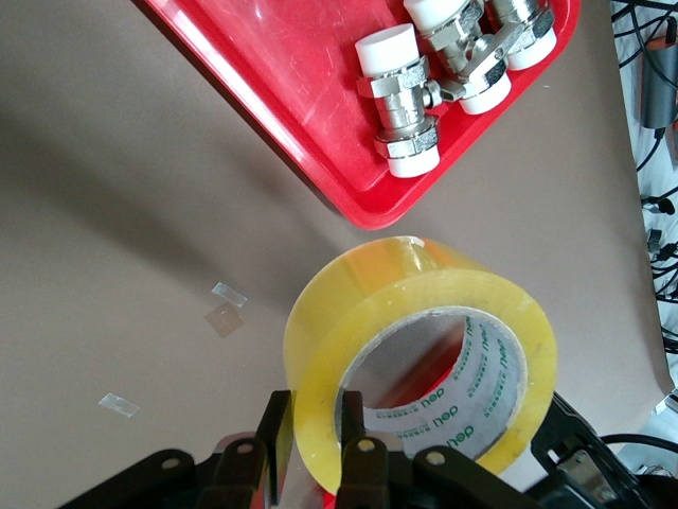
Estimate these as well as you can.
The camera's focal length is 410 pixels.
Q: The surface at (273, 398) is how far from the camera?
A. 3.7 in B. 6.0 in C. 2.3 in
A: B
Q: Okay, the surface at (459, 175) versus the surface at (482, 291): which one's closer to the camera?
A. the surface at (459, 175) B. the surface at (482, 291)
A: B
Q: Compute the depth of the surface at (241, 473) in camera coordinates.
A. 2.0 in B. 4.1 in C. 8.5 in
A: B
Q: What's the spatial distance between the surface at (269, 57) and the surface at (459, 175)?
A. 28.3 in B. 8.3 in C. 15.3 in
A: B
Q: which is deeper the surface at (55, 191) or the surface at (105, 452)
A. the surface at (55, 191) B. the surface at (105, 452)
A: B
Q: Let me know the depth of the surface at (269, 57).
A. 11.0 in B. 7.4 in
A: A
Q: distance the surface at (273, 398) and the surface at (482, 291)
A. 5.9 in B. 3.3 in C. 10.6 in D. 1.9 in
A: B
